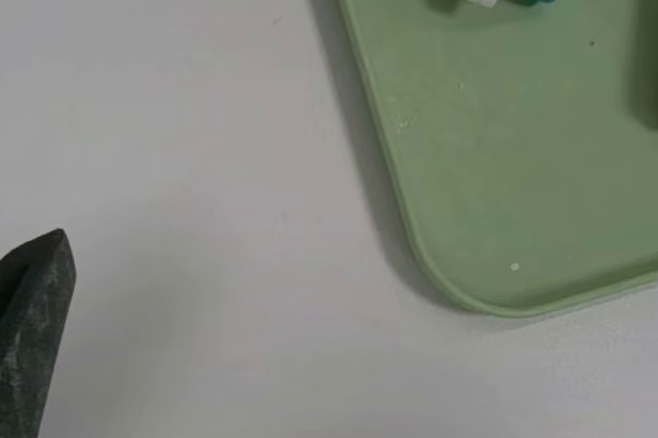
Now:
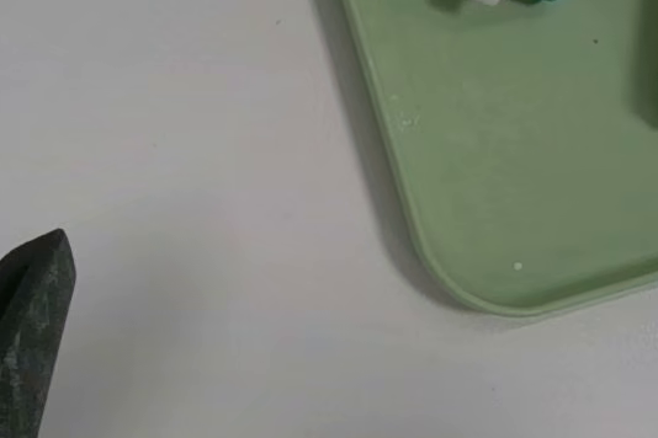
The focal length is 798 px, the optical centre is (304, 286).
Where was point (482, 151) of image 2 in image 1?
[479, 153]
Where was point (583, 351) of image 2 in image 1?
[580, 352]
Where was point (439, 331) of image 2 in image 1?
[436, 332]
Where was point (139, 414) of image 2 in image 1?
[137, 414]
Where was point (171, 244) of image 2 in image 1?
[169, 245]
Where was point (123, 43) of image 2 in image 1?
[121, 45]
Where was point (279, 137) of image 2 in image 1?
[276, 138]
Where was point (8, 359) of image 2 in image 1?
on the gripper
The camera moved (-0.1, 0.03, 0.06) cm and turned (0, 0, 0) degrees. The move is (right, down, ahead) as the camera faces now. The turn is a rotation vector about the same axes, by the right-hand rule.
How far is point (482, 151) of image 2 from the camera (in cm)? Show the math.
Same point in image 1: (479, 153)
Lens distortion: small
With the camera's turn undone = (479, 153) rotated by (0, 0, 0) degrees = (479, 153)
Disparity in x = 479 − 482 = -3 px, too small to triangulate
Estimated depth ≈ 26.7 cm
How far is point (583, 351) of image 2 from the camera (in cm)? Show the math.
Same point in image 1: (580, 352)
Lens distortion: small
With the camera's turn undone = (580, 352) rotated by (0, 0, 0) degrees = (580, 352)
Disparity in x = 580 − 583 = -3 px, too small to triangulate
Estimated depth ≈ 26.7 cm
